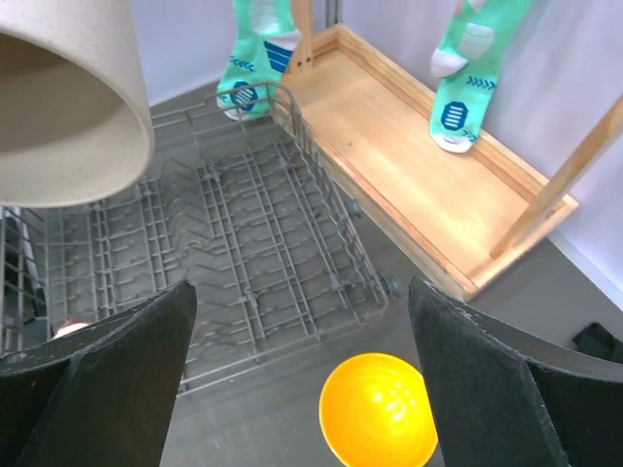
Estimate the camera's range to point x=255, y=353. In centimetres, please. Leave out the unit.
50.7
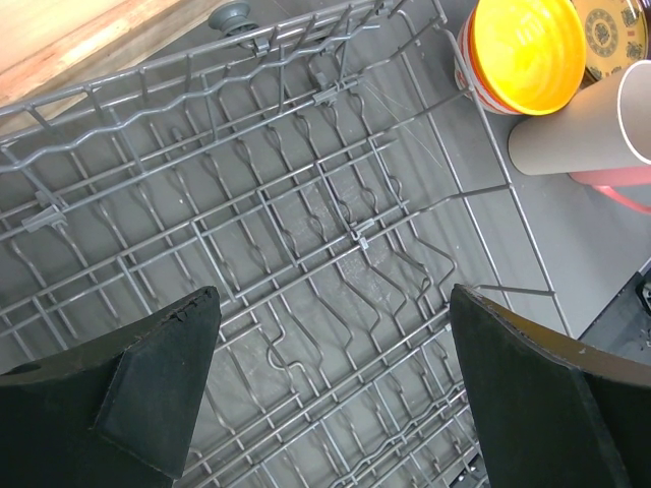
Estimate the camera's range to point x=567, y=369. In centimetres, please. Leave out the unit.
7.3
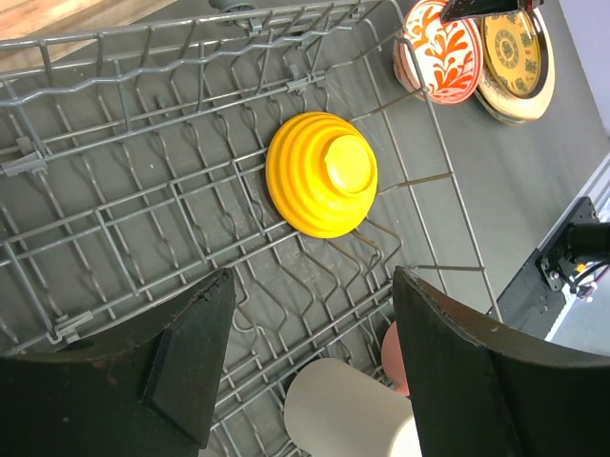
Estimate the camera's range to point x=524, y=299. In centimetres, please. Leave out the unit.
54.8
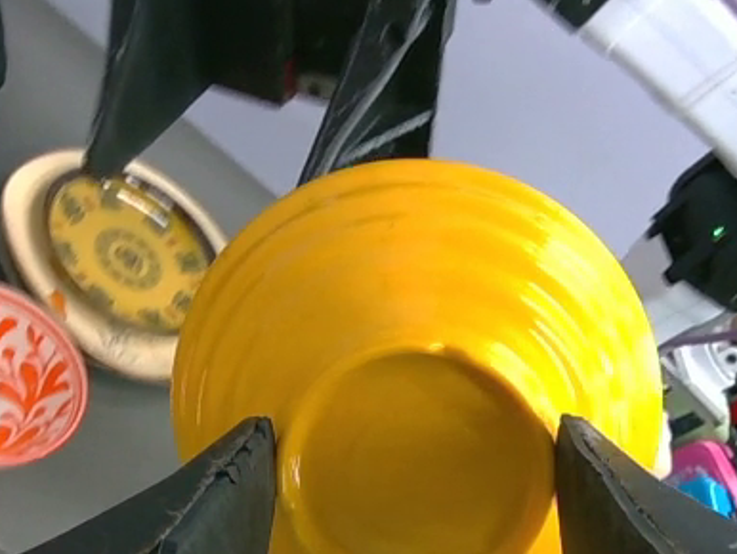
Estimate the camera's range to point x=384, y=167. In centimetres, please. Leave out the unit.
16.2
